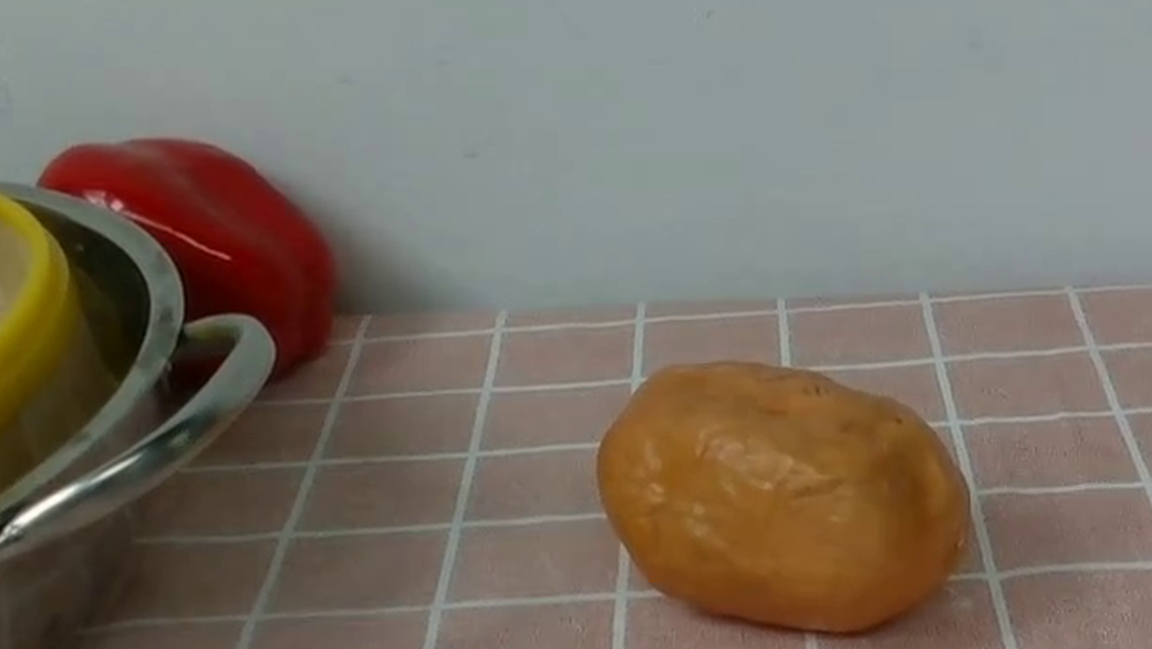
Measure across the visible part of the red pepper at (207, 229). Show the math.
True span ≈ 8.7 cm
Edges: (109, 143), (328, 335)
Span in the image = √((328 − 109)² + (335 − 143)²) = 291 px
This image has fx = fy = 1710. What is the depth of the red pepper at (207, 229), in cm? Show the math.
Distance from the camera = focal length × true span ÷ span in the image = 1710 × 8.7 ÷ 291 = 51.1 cm
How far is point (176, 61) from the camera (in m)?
0.545
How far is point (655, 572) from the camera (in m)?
0.414
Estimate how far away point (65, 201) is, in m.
0.479
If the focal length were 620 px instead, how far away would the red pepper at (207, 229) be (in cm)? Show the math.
Distance from the camera = focal length × true span ÷ span in the image = 620 × 8.7 ÷ 291 = 18.5 cm
